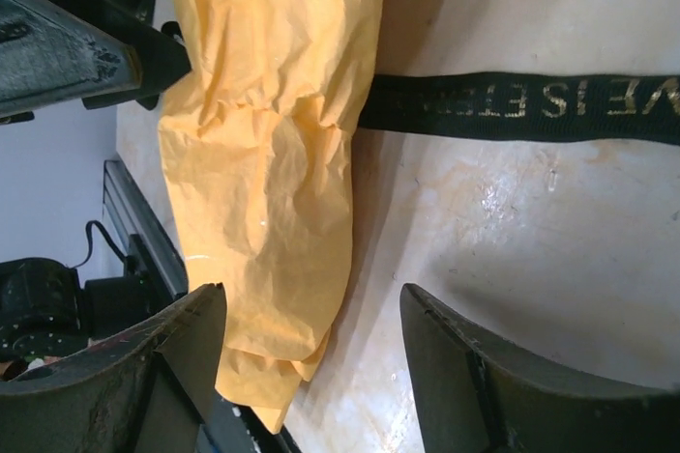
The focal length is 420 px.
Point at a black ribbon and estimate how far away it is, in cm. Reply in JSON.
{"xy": [669, 110], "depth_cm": 9.2}
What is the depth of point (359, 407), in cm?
19.4
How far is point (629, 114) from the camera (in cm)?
9.8
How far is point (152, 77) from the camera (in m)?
0.23
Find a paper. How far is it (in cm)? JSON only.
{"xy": [259, 113], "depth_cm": 15.2}
